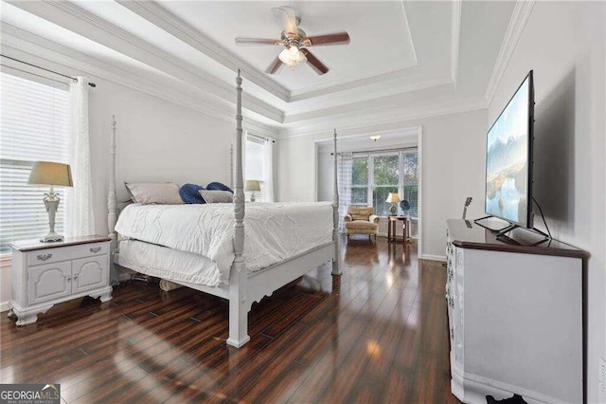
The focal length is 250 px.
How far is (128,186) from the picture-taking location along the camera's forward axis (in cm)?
303

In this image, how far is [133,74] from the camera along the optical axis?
10.5 ft

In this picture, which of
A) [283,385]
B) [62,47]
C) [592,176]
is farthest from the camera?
[62,47]

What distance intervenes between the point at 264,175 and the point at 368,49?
3318 mm

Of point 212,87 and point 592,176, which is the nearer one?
point 592,176

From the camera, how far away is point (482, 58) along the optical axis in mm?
2854

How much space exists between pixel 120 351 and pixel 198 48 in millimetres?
3065

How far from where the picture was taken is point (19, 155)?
2.38 m

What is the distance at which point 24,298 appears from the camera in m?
2.04

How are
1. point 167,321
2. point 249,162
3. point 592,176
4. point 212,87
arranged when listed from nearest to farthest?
point 592,176, point 167,321, point 212,87, point 249,162

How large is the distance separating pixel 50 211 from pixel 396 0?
12.2 ft

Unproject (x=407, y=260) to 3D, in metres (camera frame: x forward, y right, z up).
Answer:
(4.19, 1.75, -0.97)

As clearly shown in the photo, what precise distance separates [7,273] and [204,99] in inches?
123

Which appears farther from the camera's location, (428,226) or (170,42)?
(428,226)

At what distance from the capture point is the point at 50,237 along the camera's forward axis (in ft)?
7.43

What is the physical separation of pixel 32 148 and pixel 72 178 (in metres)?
0.45

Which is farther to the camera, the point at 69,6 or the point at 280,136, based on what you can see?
the point at 280,136

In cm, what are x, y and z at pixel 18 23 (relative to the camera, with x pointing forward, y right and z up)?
(226, -256, 161)

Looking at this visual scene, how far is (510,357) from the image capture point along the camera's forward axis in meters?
1.24

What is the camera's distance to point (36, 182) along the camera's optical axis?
2104mm

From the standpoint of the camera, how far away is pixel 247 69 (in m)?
3.60

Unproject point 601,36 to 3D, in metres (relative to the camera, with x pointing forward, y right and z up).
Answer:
(1.07, 1.27, 0.70)

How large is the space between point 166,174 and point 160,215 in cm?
145
